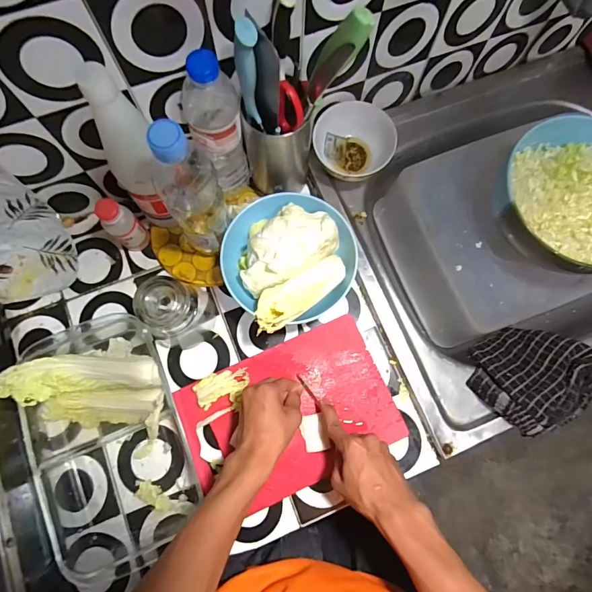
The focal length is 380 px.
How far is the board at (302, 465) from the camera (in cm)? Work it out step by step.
Edges: (193, 462), (381, 376)
True size ≈ 27.8 cm
Apparent size = √((381 - 193)² + (462 - 376)²) = 207 px
Distance = focal length · true size / apparent size = 380 · 27.8 / 207 = 51.0 cm
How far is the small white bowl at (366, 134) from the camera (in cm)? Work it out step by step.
Edges: (312, 140), (397, 140)
True size ≈ 12.4 cm
Apparent size = 397 - 312 = 85 px
Distance = focal length · true size / apparent size = 380 · 12.4 / 85 = 55.4 cm
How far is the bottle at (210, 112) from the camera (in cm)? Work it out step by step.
Edges: (205, 48), (225, 192)
True size ≈ 17.9 cm
Apparent size = √((225 - 205)² + (192 - 48)²) = 145 px
Distance = focal length · true size / apparent size = 380 · 17.9 / 145 = 46.9 cm
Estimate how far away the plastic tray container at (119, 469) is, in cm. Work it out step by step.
Edges: (57, 332), (128, 591)
True size ≈ 33.8 cm
Apparent size = √((128 - 57)² + (591 - 332)²) = 269 px
Distance = focal length · true size / apparent size = 380 · 33.8 / 269 = 47.7 cm
